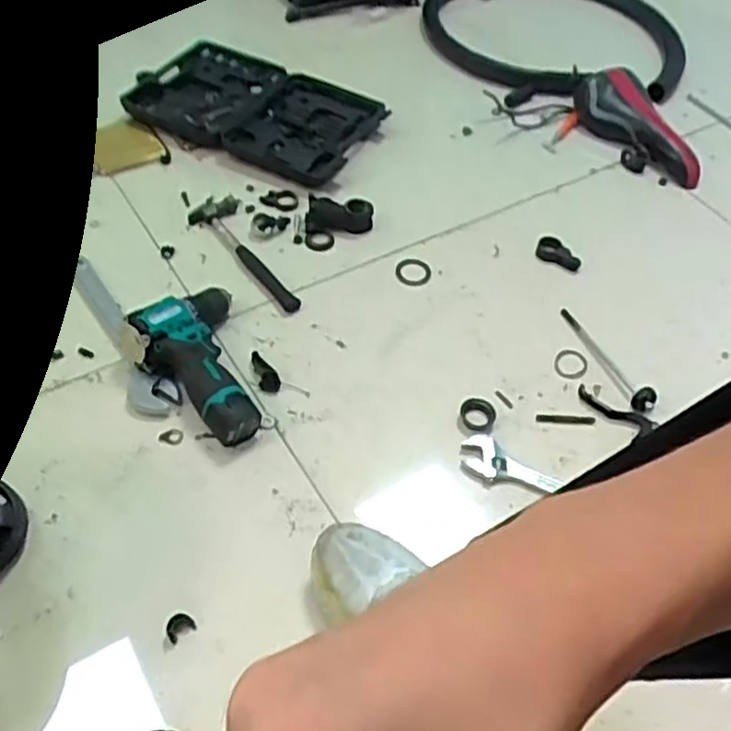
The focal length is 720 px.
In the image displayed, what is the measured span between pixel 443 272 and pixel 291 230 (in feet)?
0.738

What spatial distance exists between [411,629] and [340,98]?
44.15 inches

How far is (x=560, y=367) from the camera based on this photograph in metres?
0.921

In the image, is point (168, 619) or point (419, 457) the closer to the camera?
point (168, 619)

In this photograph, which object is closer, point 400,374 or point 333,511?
point 333,511

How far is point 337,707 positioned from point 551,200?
1.079m

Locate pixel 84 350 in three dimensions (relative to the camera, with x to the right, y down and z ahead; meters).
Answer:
(-0.344, -0.019, 0.876)

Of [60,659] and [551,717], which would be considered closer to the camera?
[551,717]

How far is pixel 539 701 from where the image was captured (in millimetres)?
171

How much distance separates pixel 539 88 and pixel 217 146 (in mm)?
591

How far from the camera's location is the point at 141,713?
63.6cm

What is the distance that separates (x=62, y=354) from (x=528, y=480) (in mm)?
576

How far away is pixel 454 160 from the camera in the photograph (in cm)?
120.8

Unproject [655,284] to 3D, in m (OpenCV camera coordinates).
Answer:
(0.413, -0.115, 1.019)

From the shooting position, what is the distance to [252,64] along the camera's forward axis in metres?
1.223

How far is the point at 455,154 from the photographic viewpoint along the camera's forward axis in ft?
3.990

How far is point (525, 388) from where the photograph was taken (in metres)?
0.896

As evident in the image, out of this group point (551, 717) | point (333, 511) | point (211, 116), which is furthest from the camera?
point (211, 116)

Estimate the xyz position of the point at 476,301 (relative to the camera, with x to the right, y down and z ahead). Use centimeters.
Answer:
(15.3, -8.8, 98.5)

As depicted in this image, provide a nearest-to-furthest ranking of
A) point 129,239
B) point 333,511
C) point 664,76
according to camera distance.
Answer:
1. point 333,511
2. point 129,239
3. point 664,76

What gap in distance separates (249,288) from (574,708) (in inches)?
32.58

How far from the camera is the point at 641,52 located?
1427 mm

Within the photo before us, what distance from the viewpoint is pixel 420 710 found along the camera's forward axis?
166 mm
